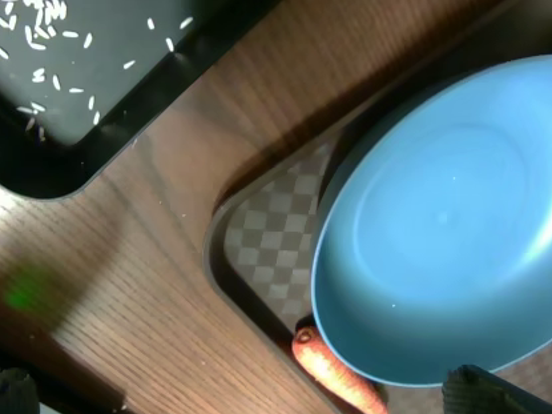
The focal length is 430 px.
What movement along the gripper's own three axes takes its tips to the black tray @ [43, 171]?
left: 88 millimetres; up: 13 millimetres; forward: 120 millimetres
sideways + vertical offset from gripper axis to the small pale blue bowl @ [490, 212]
right: 161 millimetres; down: 33 millimetres
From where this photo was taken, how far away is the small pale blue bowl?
around 272 millimetres
